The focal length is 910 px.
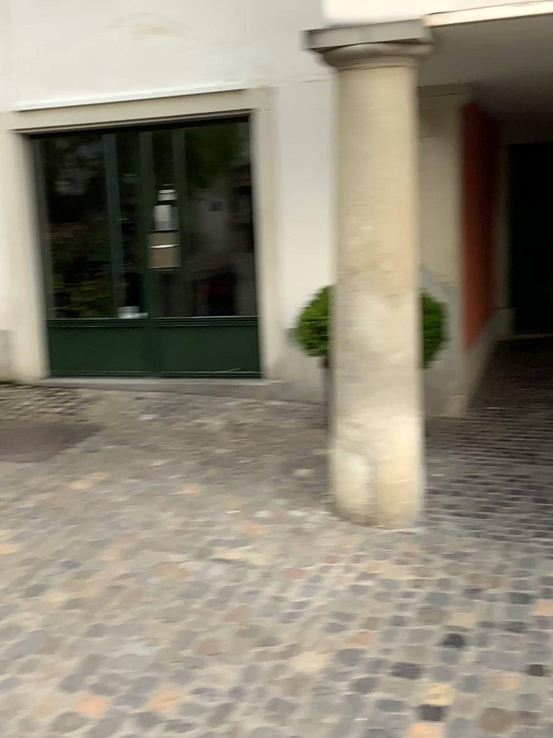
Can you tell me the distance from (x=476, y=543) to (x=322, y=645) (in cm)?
114

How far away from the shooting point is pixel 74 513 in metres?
4.31

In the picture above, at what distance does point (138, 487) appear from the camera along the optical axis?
15.4 ft

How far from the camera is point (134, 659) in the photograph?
9.92 ft

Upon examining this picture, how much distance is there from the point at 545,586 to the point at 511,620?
0.35 m

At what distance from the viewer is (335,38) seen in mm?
3857

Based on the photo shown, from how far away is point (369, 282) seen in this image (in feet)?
13.4

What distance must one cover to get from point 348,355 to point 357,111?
1082mm

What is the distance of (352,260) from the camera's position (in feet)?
13.4

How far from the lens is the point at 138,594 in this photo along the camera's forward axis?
11.4 ft

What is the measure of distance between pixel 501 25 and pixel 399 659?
2526 millimetres

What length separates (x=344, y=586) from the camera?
142 inches

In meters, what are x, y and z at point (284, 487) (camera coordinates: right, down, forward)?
(0.04, 0.61, 4.72)

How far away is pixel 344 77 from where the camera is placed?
3.93 m

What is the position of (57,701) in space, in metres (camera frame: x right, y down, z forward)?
(-0.66, 1.00, 2.77)

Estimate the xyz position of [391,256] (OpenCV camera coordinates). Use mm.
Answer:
(512, -503, 4091)
